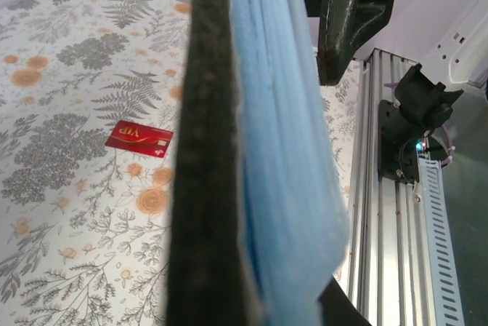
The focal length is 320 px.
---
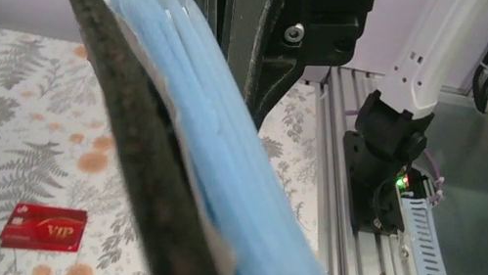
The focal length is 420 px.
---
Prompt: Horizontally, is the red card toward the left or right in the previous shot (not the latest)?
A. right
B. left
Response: B.

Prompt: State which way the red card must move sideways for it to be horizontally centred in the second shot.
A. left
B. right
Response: B.

